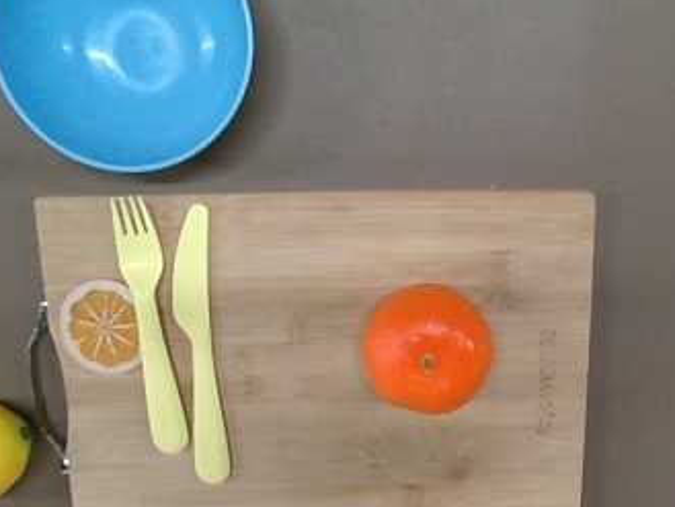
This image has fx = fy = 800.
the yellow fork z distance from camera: 462 millimeters.
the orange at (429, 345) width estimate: 72 millimeters.
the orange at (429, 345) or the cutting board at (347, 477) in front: The orange.
